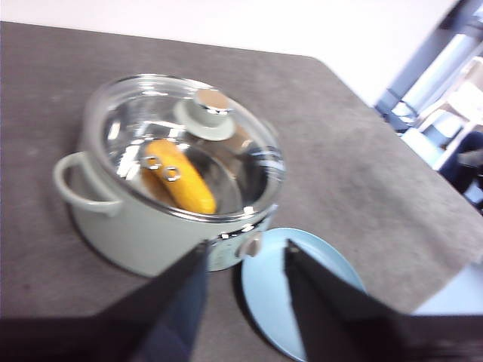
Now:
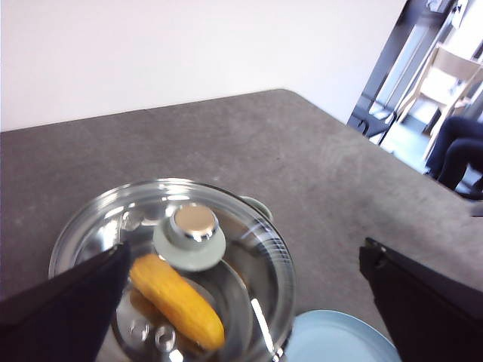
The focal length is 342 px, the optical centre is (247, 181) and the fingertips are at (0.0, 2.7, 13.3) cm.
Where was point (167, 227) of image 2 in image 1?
[190, 103]
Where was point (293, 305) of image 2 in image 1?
[277, 194]
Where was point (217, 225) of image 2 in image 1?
[231, 110]
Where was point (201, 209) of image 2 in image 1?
[220, 95]
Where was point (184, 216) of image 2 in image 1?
[205, 95]
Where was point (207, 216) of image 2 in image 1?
[224, 102]
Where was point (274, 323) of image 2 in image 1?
[258, 200]
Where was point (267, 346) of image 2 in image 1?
[248, 210]
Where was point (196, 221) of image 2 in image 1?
[214, 101]
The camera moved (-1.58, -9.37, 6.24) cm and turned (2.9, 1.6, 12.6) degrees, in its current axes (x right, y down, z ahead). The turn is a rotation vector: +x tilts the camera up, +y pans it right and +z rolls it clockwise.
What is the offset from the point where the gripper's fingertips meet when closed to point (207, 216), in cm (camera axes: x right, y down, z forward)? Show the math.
Same point in image 1: (224, 102)
Lens distortion: small
Corrected for the turn = (224, 102) rotated by (-2.9, -1.6, -12.6) degrees = (200, 128)
Parallax in y = 128 - 216 = -88 px
Pixels from centre = 128 - 181 = -53 px
Depth = (focal length · move down - pixels from centre · move ahead) / parallax = (342 · (-9.37) - (-53) · 6.24) / (-88) = (-3204.54 - (-330.72)) / (-88) = -2873.82 / (-88) = 32.7 cm
Right of the camera = (x - centre x) · depth / focal length = (207 - 247) · 32.7 / 342 = -3.8 cm
Down from the camera = (y - centre y) · depth / focal length = (216 - 181) · 32.7 / 342 = 3.3 cm
Offset = (right, down, depth) - fingertips = (-3.8, 3.3, 32.7) - (0.0, 2.7, 13.3) = (-3.8, 0.6, 19.4) cm
Between the fingers? no
